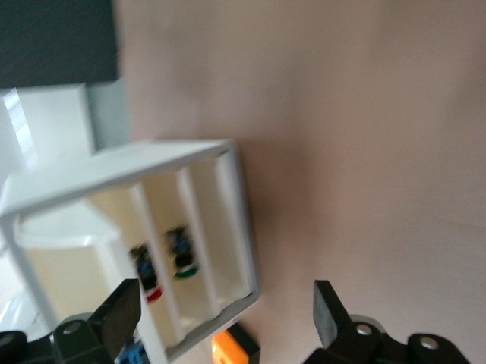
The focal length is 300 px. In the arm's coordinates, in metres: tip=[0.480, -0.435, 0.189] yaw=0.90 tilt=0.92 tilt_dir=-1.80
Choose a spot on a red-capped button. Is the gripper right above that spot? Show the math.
Red-capped button: at (149, 282)
Going straight down, the gripper lands at: (392, 193)
Gap right in the image ≈ -0.230 m
Gap up in the image ≈ -0.169 m
Image right, in the arm's axes = (cos(yaw), sin(yaw)) = (cos(0.90), sin(0.90)) = (0.622, 0.783)
Image up, in the arm's axes = (-sin(yaw), cos(yaw)) = (-0.783, 0.622)
Move = gap right × image right + gap up × image up = -0.230 × (0.622, 0.783) + (-0.169) × (-0.783, 0.622) = (-0.011, -0.285) m
Goal = tip + move = (0.480, -0.435) + (-0.011, -0.285) = (0.469, -0.720) m
Length of the move = √((-0.011)² + (-0.285)²) = 0.285 m
Lined up (within 0.02 m)? 0.285 ≥ 0.02, so no
